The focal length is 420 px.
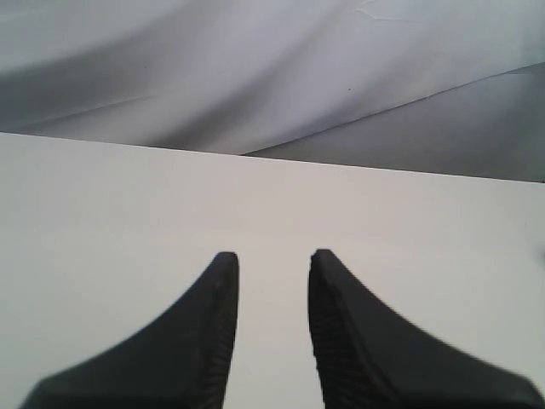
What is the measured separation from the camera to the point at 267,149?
1014mm

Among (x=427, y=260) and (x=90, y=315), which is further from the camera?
(x=427, y=260)

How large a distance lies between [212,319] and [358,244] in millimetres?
451

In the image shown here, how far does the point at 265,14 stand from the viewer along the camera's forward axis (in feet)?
2.892

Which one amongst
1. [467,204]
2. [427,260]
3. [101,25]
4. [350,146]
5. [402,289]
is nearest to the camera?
[402,289]

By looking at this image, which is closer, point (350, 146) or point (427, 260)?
point (427, 260)

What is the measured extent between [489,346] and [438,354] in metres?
0.381

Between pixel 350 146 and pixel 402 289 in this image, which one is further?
pixel 350 146

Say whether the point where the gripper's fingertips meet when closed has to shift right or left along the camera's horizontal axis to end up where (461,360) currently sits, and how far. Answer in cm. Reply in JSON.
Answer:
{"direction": "right", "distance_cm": 2.8}

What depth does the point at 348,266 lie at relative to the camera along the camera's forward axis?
471mm

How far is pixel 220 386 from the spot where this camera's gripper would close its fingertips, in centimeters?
4.1

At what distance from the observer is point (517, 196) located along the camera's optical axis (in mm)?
671

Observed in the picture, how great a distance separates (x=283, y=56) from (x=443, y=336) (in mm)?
681

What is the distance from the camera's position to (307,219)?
1.809 ft

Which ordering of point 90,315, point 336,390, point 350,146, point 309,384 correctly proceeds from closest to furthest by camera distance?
point 336,390 → point 309,384 → point 90,315 → point 350,146

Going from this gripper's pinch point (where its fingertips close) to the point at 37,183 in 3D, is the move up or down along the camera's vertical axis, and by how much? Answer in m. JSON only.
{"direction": "up", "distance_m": 0.034}

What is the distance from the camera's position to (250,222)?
1.747 feet

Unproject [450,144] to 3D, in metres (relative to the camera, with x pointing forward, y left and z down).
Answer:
(1.000, -0.426, -0.098)

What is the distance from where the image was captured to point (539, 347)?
39.0cm

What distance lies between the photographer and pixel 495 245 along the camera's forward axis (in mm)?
537

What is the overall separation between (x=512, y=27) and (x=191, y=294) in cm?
102.1

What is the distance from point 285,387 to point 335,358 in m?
0.268

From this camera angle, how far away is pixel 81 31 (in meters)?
0.891

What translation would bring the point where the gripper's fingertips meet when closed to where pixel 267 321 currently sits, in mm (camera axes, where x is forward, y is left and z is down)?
(268, 5, 94)

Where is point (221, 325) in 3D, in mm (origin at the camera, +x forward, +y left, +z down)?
(79, 9, 26)

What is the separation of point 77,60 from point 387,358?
0.997m

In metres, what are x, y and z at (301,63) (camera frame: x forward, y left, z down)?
(0.917, -0.065, -0.267)
